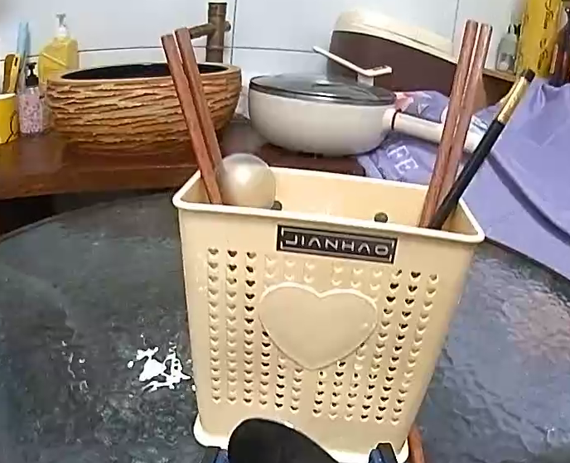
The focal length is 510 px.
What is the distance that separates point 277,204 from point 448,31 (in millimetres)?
1244

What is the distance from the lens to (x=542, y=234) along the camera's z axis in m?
0.804

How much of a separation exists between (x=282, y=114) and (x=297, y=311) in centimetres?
70.2

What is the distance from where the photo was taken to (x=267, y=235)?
0.746ft

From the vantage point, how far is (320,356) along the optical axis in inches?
9.88

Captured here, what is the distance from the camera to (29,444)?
0.274m

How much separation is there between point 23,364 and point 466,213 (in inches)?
12.99

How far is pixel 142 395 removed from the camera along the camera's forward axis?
0.328 metres

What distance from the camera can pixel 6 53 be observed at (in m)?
1.090

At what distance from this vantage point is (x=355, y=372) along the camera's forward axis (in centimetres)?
25.6

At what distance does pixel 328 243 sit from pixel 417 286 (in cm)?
4.6

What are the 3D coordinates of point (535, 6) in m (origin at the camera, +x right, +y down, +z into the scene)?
(0.641, -0.628, 1.138)

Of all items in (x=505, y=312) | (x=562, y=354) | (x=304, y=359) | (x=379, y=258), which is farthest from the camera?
(x=505, y=312)

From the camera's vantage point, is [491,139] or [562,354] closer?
[491,139]

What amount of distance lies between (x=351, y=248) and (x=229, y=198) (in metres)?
0.086

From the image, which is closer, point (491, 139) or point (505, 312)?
point (491, 139)

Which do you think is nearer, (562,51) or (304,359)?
(304,359)

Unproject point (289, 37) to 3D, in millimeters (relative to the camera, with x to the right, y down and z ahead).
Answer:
(9, -502, 1243)

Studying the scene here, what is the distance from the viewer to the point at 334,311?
239 mm

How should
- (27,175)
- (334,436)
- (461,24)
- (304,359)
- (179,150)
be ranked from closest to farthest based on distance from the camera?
(304,359) → (334,436) → (27,175) → (179,150) → (461,24)

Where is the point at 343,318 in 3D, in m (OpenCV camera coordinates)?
(0.028, 0.041, 0.240)

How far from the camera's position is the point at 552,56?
1157mm

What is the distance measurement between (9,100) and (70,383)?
2.979 ft
